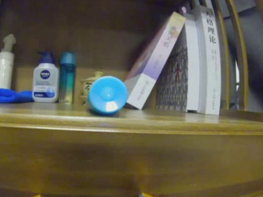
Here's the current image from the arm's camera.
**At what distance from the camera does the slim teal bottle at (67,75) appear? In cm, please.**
43.8 cm

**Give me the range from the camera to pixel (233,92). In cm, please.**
32.3 cm

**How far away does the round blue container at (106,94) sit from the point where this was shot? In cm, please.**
15.6 cm

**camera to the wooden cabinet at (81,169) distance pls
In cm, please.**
12.4 cm

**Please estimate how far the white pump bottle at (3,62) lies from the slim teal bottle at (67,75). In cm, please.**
16.3 cm

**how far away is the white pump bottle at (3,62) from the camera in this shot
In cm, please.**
37.9 cm

